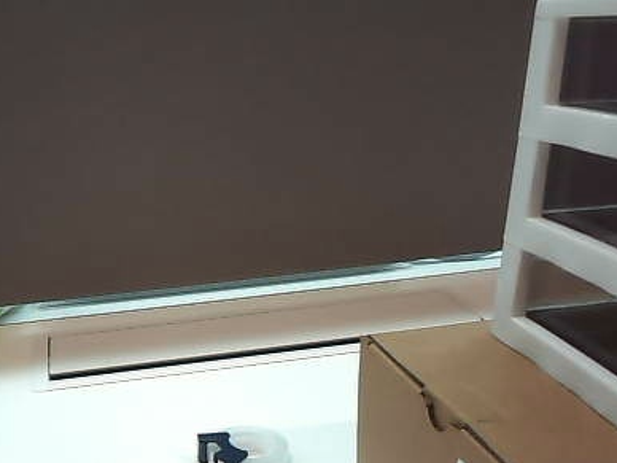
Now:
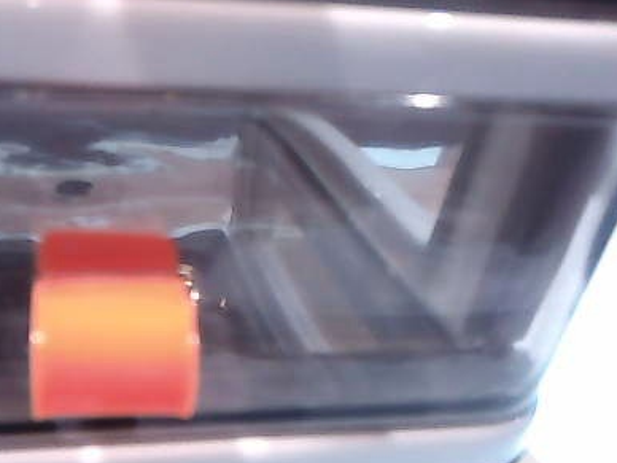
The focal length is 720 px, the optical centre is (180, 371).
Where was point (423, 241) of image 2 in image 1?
out of view
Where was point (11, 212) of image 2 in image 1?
out of view
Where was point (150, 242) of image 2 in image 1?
out of view
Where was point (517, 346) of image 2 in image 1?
out of view
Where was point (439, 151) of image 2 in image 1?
out of view
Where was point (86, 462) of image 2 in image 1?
out of view
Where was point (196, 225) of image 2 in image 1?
out of view
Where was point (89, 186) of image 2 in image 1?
out of view
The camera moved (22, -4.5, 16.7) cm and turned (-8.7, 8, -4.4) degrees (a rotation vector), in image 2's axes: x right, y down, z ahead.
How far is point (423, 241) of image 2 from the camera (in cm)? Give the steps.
In image 1: out of view, so can't triangulate
Estimated depth ~ 9.6 cm
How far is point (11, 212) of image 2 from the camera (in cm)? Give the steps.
In image 1: out of view, so can't triangulate
Estimated depth ~ 8.3 cm
